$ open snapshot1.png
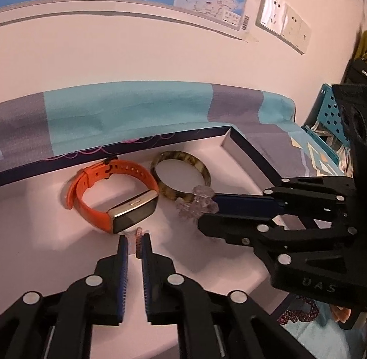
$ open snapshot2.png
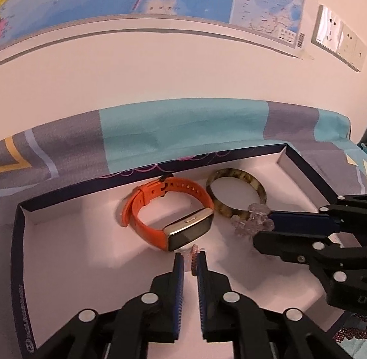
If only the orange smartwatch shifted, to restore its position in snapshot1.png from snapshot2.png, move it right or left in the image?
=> left
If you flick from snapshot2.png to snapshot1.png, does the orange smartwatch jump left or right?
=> left
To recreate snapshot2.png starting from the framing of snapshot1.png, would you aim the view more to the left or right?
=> left
